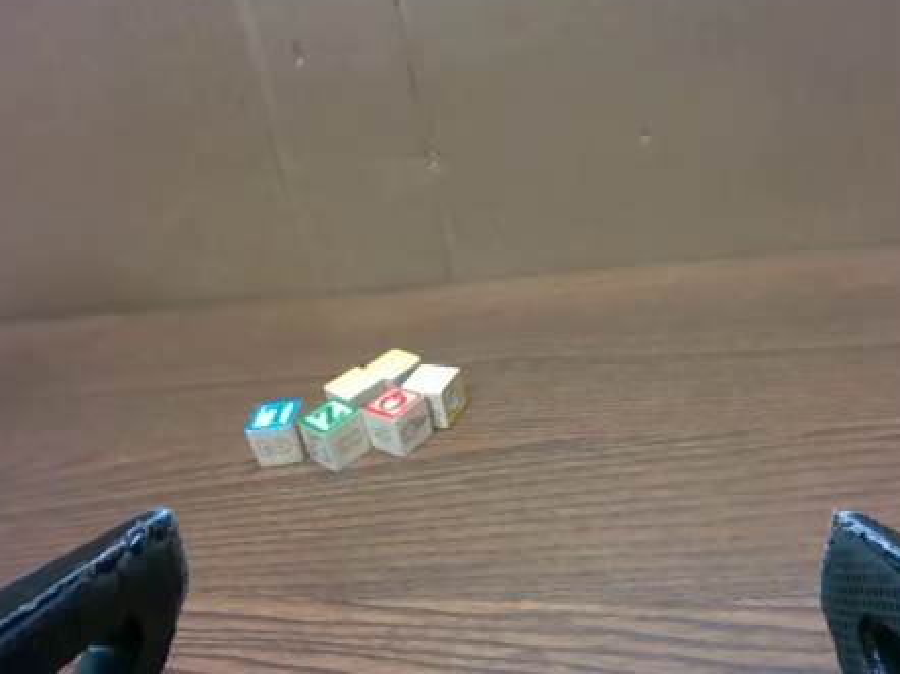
<question>Please say if the pale block at pixel column 398, row 420 is on the left or right of the tool.</question>
<answer>Left.</answer>
